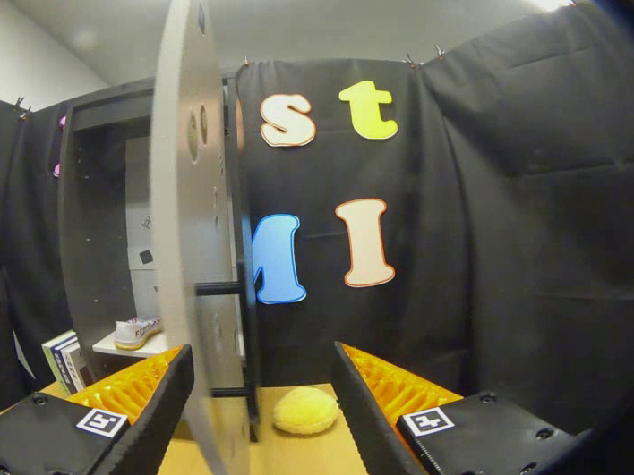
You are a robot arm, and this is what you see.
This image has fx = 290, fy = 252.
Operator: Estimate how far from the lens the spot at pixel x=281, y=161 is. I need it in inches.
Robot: 36.7
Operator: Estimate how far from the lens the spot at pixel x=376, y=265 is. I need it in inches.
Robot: 37.0
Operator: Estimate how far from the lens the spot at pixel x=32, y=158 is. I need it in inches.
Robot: 26.2
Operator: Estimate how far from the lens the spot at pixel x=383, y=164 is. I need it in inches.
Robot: 37.5
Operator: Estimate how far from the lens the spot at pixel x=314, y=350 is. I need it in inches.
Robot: 36.2
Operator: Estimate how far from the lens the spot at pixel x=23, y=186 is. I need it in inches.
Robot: 25.4
